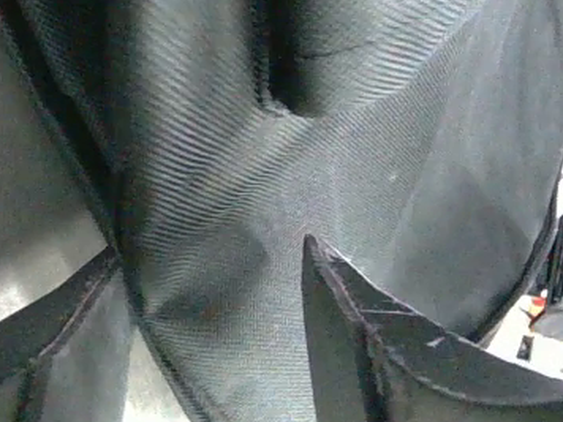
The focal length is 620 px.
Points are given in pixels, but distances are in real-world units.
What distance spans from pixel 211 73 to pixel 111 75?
0.019 metres

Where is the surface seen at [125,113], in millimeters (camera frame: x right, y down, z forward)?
(-29, -18, 112)

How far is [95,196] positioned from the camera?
13.1 cm

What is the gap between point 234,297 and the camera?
152 millimetres

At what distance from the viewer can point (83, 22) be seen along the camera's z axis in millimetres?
107

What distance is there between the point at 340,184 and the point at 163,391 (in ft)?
0.291

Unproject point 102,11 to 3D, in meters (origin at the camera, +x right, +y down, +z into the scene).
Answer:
(-0.032, -0.036, 0.107)

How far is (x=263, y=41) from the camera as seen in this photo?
0.123 m

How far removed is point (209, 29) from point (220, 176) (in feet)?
0.105

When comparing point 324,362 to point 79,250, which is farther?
point 79,250

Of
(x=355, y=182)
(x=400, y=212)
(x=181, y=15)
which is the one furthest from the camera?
(x=400, y=212)

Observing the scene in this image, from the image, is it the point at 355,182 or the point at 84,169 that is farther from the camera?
the point at 355,182

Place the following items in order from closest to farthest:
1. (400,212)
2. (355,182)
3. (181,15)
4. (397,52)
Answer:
(181,15) < (397,52) < (355,182) < (400,212)

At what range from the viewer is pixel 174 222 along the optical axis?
0.419ft

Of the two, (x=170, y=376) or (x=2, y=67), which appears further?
(x=170, y=376)

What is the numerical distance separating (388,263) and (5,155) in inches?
5.70

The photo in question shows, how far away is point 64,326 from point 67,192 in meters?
0.060

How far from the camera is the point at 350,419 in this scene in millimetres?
97

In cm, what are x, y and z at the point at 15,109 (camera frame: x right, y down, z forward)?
(-5.6, -2.1, 12.4)

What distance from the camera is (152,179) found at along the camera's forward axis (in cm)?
11.8

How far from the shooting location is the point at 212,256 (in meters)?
0.141

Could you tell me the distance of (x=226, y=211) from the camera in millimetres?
137

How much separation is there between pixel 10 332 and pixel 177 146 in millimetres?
47
